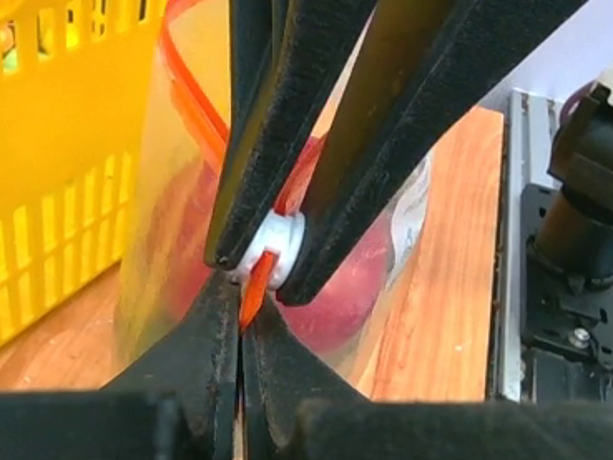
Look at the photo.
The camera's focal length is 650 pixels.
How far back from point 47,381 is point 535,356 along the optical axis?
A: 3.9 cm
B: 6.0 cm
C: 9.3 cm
C

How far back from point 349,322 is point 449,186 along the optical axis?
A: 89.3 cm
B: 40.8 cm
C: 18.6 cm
B

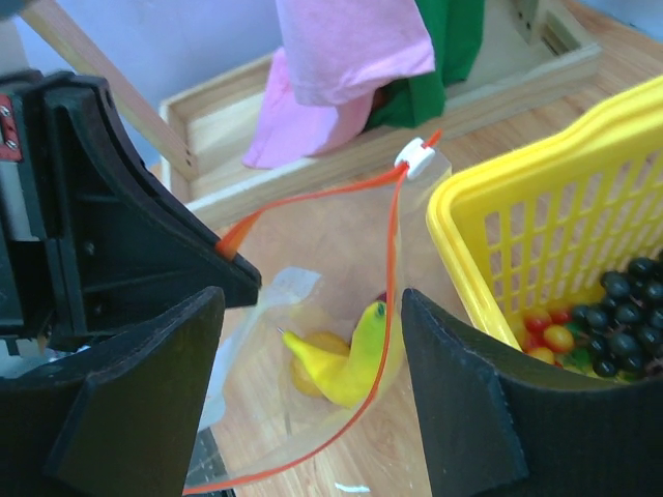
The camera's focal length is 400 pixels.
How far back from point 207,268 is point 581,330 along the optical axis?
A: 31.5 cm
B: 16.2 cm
B

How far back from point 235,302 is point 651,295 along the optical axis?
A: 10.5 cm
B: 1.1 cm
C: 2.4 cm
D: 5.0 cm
A

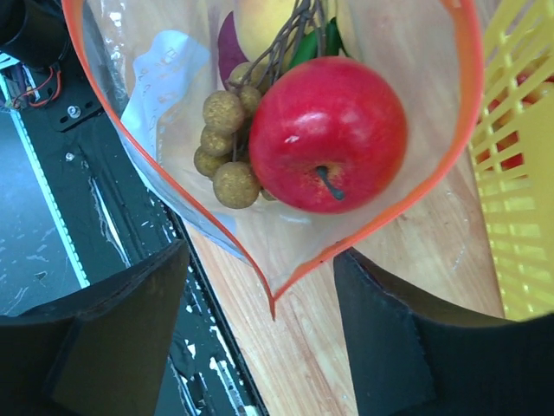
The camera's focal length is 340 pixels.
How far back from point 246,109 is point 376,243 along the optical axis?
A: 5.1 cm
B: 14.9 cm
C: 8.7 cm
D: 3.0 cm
B

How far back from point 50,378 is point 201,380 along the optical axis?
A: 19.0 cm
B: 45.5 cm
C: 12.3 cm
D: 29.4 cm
D

